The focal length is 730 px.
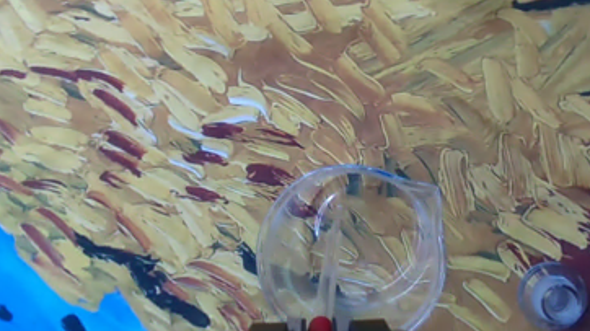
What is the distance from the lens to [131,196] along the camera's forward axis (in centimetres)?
45.5

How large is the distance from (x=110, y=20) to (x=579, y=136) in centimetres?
28.9

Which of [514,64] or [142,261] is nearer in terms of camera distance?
[514,64]

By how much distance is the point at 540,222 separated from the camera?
0.422 m

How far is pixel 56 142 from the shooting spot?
1.515ft

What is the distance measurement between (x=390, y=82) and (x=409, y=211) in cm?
7.7

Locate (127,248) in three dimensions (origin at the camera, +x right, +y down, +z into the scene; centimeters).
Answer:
(-10.1, 5.0, 45.6)

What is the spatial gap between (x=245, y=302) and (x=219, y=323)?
0.020m

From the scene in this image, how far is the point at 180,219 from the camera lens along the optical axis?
451 mm

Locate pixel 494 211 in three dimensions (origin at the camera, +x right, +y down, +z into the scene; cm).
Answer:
(11.6, 2.7, 42.5)

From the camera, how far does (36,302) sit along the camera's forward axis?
1.528ft

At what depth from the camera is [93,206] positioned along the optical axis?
0.459 meters

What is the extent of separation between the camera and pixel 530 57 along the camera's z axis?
420 millimetres

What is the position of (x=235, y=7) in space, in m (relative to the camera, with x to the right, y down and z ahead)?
(-0.036, -0.096, 0.443)

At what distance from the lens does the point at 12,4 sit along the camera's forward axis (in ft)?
1.520

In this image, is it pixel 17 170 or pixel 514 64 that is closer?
pixel 514 64

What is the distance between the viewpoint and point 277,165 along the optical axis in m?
0.442

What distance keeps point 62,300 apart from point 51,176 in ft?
0.249

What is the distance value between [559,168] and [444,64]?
0.295ft
